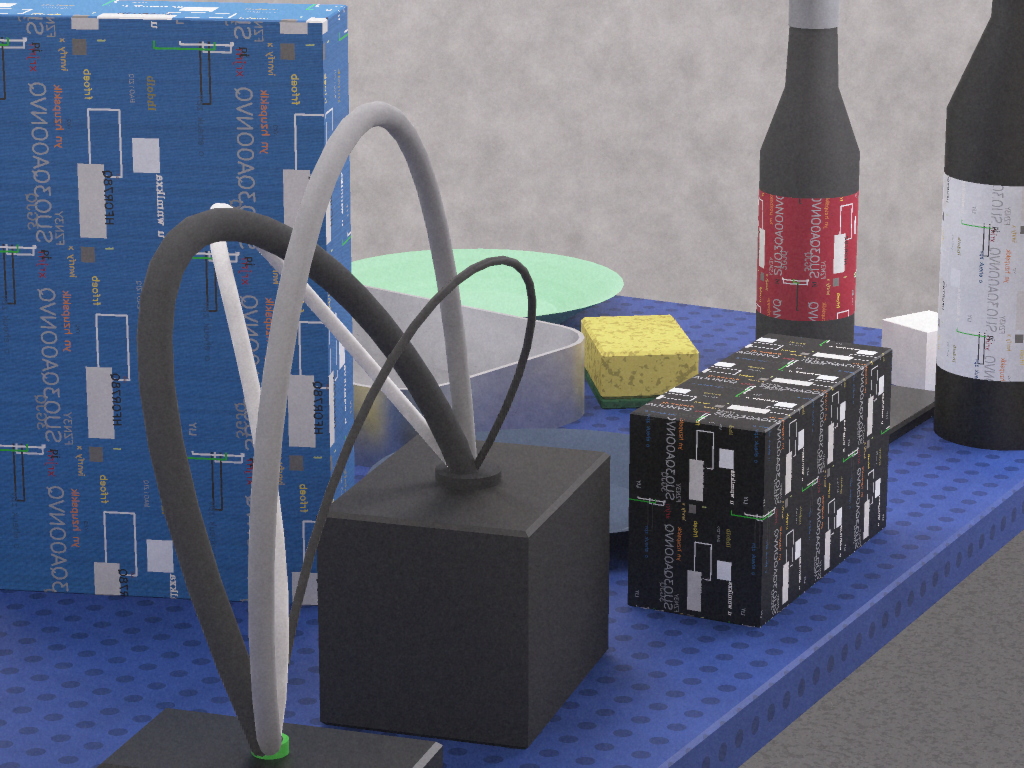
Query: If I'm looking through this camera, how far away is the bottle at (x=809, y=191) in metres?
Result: Looks like 1.67 m.
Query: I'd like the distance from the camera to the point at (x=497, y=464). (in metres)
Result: It's roughly 1.21 m from the lens.
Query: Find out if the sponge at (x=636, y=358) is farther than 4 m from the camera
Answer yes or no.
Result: no
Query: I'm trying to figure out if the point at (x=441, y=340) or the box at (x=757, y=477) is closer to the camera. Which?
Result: The box at (x=757, y=477) is closest.
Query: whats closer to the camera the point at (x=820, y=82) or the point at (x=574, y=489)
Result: It's the point at (x=574, y=489).
